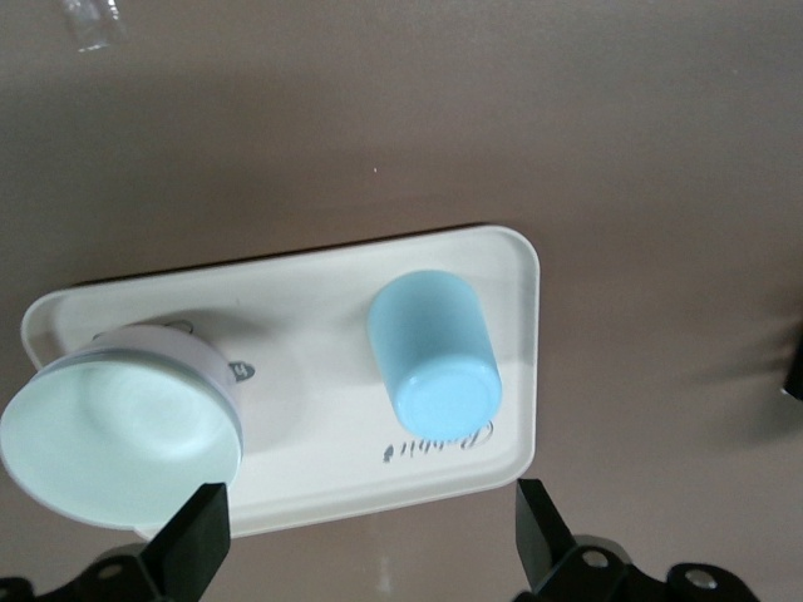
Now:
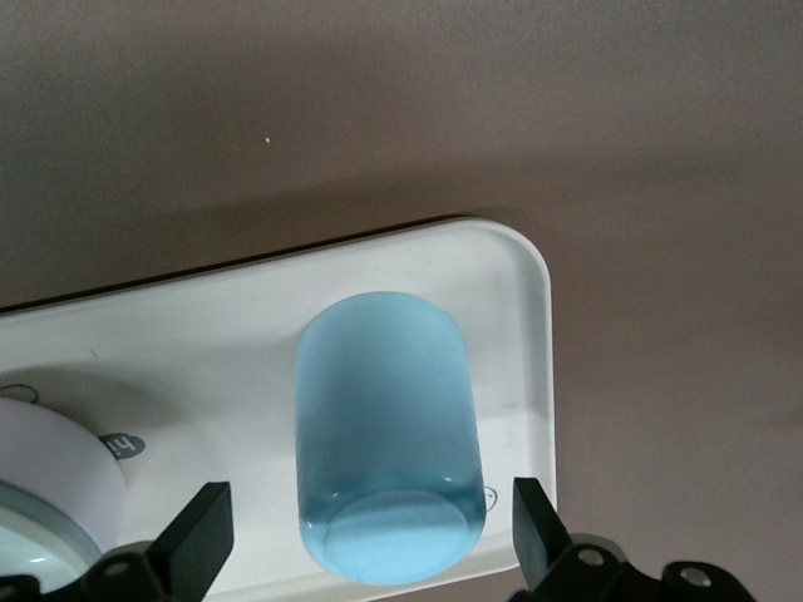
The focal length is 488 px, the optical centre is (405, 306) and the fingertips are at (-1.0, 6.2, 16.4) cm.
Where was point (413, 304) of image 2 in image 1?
[452, 278]
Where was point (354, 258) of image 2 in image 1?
[413, 248]
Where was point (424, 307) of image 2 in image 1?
[458, 281]
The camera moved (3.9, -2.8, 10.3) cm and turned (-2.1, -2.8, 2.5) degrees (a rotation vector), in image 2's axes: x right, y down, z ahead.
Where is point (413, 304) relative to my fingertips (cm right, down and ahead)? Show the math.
Match in image 1: (452, 278)
Lens distortion: small
Corrected for the turn = (452, 278) rotated by (2.1, 2.8, -2.5) degrees = (475, 257)
Parallax in x = 475 - 413 = 62 px
Pixels from centre = 475 - 405 = 70 px
Depth = (focal length * move right - pixels from centre * move ahead) / parallax = (488 * 3.9 - 70 * 10.3) / 62 = (1903.2 - 721) / 62 = 1182.2 / 62 = 19.1 cm
Right of the camera = (x - centre x) * depth / focal length = (413 - 405) * 19.1 / 488 = 0.3 cm
Down from the camera = (y - centre y) * depth / focal length = (304 - 306) * 19.1 / 488 = -0.1 cm
Offset = (right, down, depth) - fingertips = (0.3, -0.1, 19.1) - (-1.0, 6.2, 16.4) = (1.3, -6.3, 2.7) cm
Between the fingers? no
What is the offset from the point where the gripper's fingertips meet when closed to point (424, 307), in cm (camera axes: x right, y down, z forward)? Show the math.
Match in image 1: (458, 281)
Lens distortion: small
Corrected for the turn = (458, 281) rotated by (2.1, 2.8, -2.5) degrees = (481, 260)
Parallax in x = 481 - 424 = 57 px
Pixels from centre = 481 - 405 = 76 px
Depth = (focal length * move right - pixels from centre * move ahead) / parallax = (488 * 3.9 - 76 * 10.3) / 57 = (1903.2 - 782.8) / 57 = 1120.4 / 57 = 19.7 cm
Right of the camera = (x - centre x) * depth / focal length = (424 - 405) * 19.7 / 488 = 0.8 cm
Down from the camera = (y - centre y) * depth / focal length = (307 - 306) * 19.7 / 488 = 0.0 cm
Offset = (right, down, depth) - fingertips = (0.8, 0.0, 19.7) - (-1.0, 6.2, 16.4) = (1.8, -6.2, 3.3) cm
Between the fingers? no
